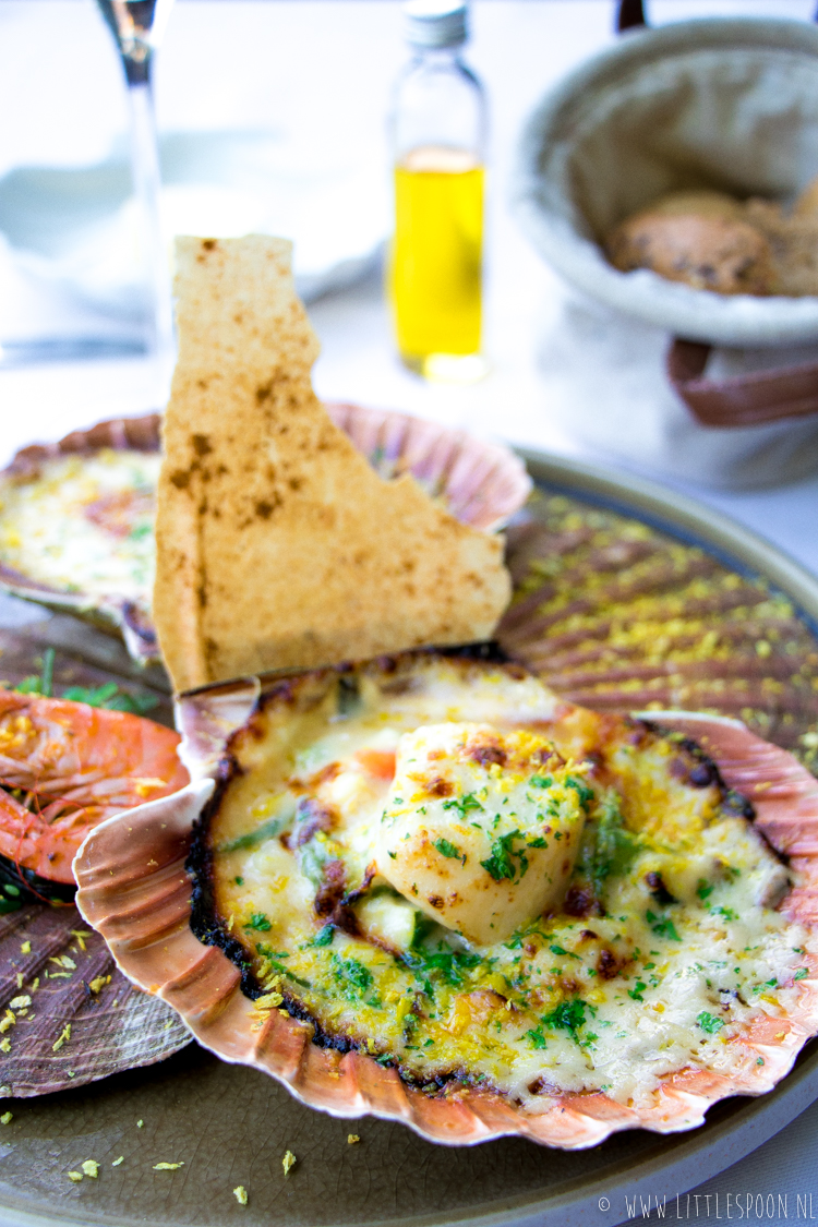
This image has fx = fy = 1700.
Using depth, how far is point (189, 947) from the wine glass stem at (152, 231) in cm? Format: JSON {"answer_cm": 24.1}
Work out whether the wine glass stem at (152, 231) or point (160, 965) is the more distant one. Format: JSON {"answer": "wine glass stem at (152, 231)"}
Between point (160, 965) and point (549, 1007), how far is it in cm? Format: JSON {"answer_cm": 7.4}
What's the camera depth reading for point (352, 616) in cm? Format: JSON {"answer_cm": 39.9}
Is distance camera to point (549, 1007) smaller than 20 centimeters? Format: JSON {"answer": false}
